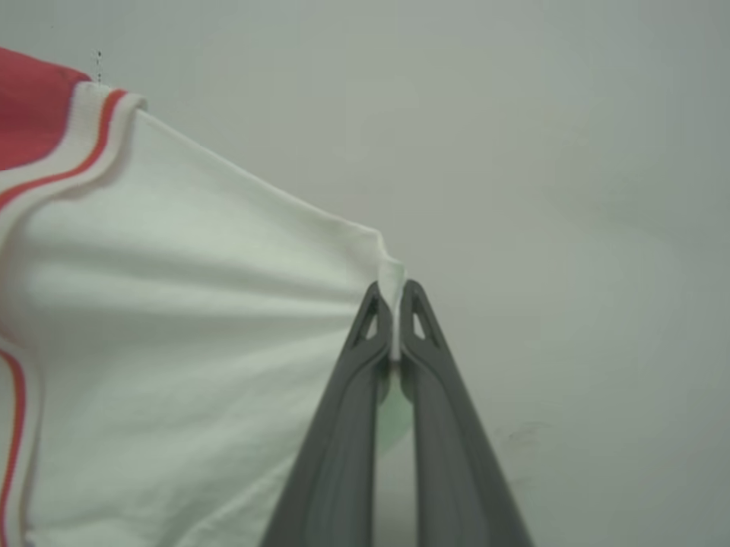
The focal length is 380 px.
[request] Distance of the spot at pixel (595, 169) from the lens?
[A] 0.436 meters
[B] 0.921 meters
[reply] [A] 0.436 meters
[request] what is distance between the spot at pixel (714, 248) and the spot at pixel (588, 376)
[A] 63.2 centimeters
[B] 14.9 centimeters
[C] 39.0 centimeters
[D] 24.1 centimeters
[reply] [D] 24.1 centimeters
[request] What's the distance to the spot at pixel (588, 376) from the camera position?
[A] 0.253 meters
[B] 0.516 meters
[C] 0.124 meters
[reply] [B] 0.516 meters
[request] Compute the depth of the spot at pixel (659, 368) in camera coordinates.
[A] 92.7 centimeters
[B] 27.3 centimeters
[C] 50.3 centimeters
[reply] [C] 50.3 centimeters
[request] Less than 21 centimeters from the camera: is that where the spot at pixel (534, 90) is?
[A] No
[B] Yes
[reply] [A] No
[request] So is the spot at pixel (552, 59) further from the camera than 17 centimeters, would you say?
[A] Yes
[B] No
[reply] [A] Yes
